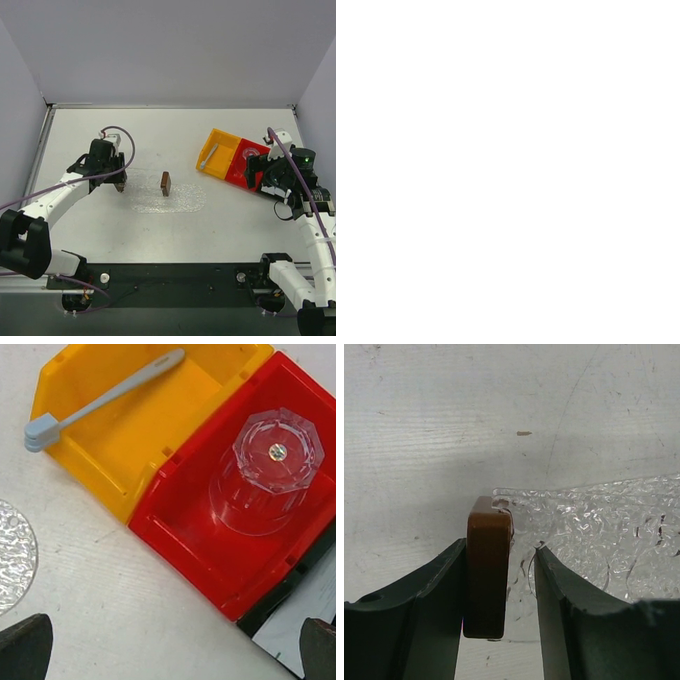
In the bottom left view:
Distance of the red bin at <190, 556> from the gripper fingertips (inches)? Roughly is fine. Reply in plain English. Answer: Right now, the red bin at <190, 556> is 7 in from the gripper tips.
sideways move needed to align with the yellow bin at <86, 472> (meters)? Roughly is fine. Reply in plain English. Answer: To be in line with the yellow bin at <86, 472>, the fingertips should slide 0.08 m left.
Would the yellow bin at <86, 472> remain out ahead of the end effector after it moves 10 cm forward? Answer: yes
